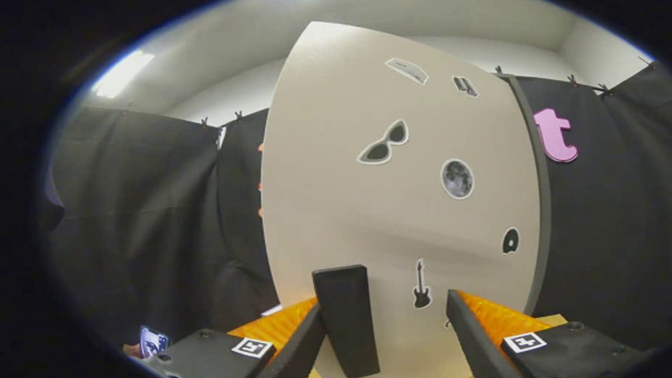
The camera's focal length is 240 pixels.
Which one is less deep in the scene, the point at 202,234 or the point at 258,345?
The point at 258,345.

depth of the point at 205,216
1.069 metres.

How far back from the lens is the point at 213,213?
1.094 metres.

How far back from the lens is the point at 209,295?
0.975 metres.

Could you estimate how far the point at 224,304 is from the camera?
0.973 metres.

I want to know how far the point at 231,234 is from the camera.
1.071 metres.

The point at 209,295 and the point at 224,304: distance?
0.092 metres.

